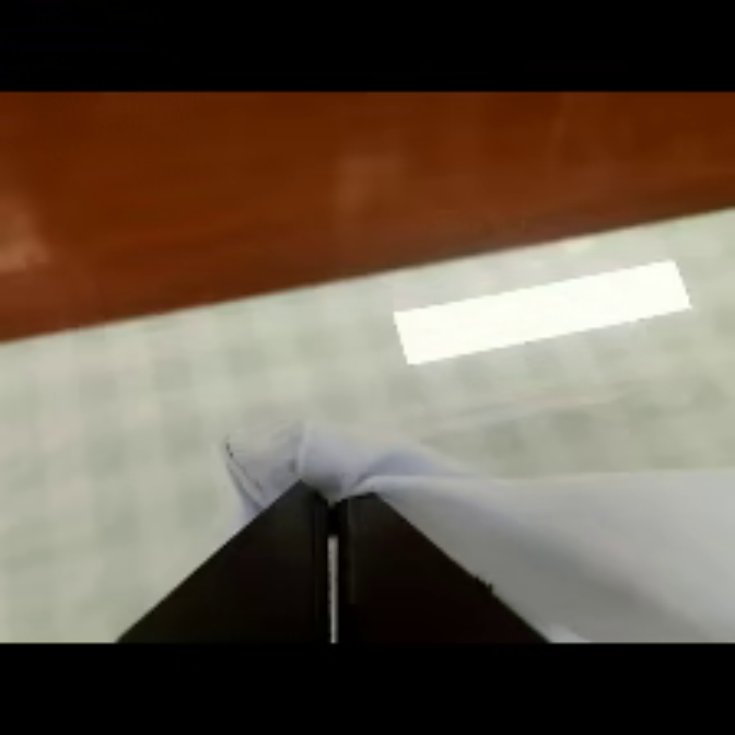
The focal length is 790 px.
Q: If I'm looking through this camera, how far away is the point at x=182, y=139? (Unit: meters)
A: 0.766 m
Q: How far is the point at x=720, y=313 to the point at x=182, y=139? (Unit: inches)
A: 23.6 in
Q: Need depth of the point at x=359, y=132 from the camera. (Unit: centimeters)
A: 79.9 cm
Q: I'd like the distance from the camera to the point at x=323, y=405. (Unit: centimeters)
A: 77.8 cm
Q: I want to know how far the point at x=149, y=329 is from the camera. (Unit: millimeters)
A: 809 mm
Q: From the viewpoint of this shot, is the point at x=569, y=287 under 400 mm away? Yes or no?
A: no
